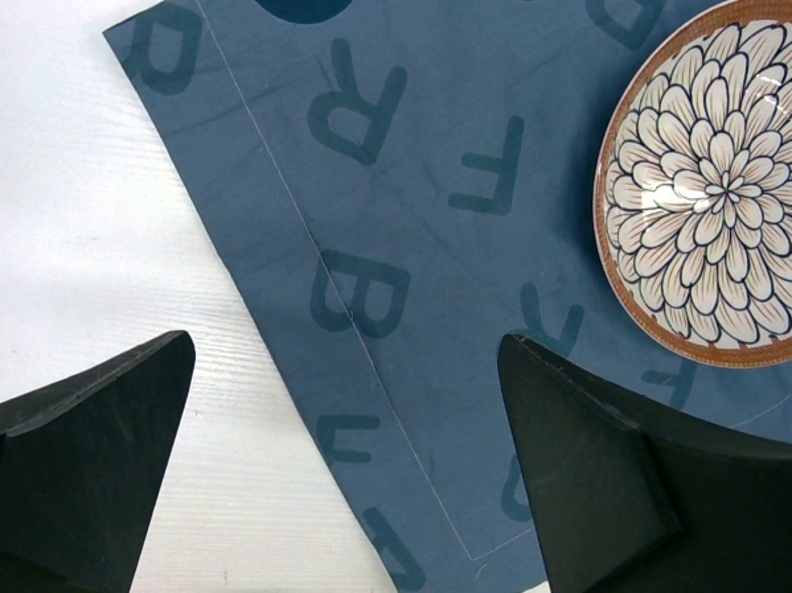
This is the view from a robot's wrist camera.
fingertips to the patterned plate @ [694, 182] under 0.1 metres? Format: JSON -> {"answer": false}
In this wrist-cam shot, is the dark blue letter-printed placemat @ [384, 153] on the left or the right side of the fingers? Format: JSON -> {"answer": "right"}
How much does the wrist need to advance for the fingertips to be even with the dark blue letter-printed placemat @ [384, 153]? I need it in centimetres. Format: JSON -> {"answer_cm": 15.6}
